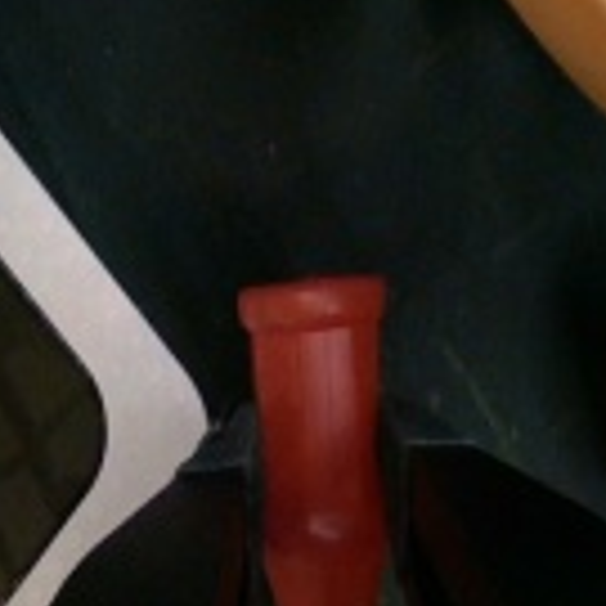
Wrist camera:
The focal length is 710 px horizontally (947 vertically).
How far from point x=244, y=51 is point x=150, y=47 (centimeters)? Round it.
2

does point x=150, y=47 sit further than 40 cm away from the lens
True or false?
False.

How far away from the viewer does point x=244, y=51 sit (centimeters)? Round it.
17

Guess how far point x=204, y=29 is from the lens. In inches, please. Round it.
7

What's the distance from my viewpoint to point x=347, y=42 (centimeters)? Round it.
17

